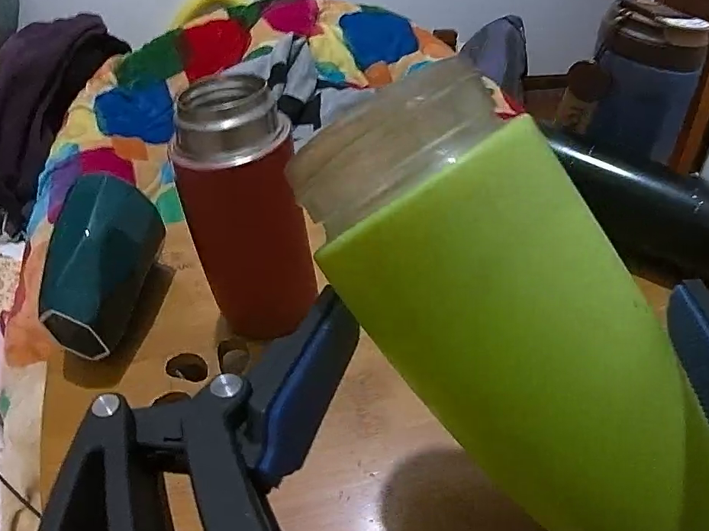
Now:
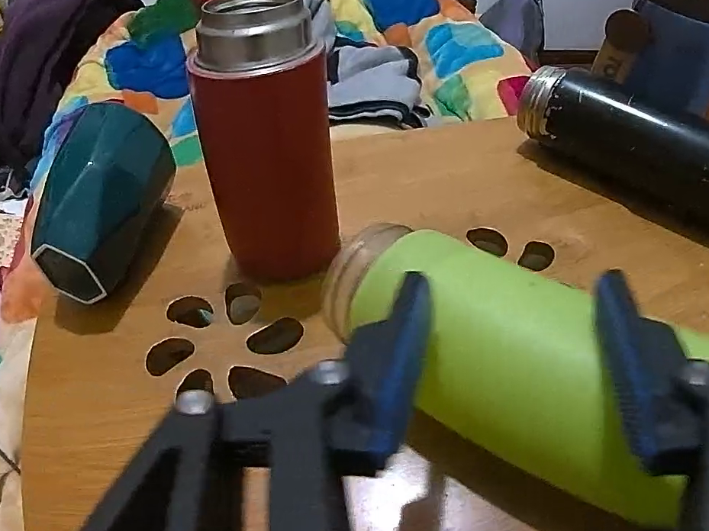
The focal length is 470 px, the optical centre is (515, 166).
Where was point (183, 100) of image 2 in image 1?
[171, 146]
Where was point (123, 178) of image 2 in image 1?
[118, 238]
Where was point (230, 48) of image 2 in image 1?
[205, 140]
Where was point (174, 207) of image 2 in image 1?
[166, 266]
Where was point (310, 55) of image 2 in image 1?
[278, 140]
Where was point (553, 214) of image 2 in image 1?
hidden
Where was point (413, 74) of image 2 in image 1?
hidden
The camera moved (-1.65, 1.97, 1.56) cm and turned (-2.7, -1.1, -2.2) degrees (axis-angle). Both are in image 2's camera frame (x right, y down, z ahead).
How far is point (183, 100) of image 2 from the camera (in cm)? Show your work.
Same point in image 1: (171, 146)
Lens distortion: too large to triangulate
Depth ≈ 56.1 cm
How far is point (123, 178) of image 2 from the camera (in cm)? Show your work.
Same point in image 1: (118, 238)
Lens distortion: too large to triangulate
Depth ≈ 17.2 cm
